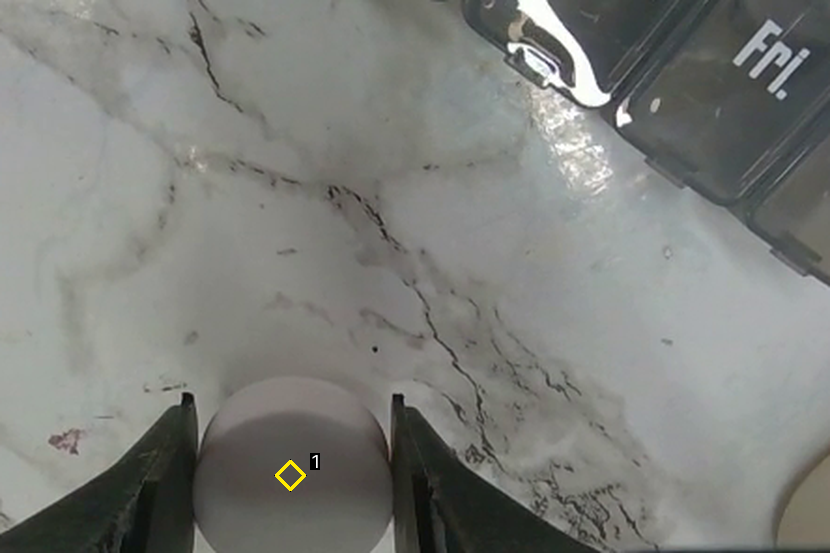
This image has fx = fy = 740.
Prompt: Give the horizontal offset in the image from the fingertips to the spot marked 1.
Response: The off-center distance of the spot marked 1 from the gripper centerline is 0.1 centimetres to the left.

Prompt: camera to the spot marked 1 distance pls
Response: The depth at the spot marked 1 is 13.6 centimetres.

